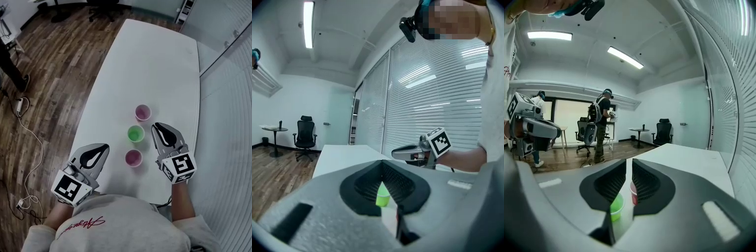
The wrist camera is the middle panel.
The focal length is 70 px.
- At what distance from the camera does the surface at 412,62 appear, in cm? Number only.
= 59.3
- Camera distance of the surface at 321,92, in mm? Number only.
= 2147
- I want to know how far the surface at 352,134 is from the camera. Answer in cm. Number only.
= 274.7
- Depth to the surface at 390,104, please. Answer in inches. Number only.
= 32.9
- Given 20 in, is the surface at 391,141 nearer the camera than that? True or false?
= false
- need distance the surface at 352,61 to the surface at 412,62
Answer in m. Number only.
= 2.890
